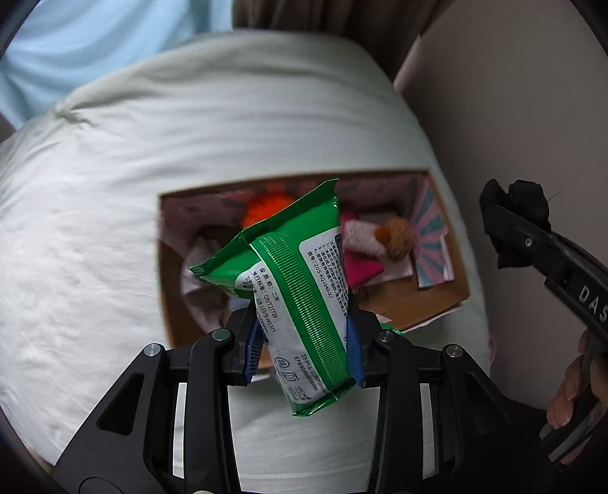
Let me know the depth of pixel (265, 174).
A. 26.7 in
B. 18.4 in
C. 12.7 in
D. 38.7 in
C. 12.7 in
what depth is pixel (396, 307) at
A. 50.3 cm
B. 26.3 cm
B. 26.3 cm
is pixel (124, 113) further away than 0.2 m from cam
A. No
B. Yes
B. Yes
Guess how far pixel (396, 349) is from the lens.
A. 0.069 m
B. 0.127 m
A. 0.069 m
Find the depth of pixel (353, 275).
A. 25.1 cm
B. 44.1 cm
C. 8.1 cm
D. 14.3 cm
A. 25.1 cm
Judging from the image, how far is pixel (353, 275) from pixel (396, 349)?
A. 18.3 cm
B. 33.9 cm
A. 18.3 cm
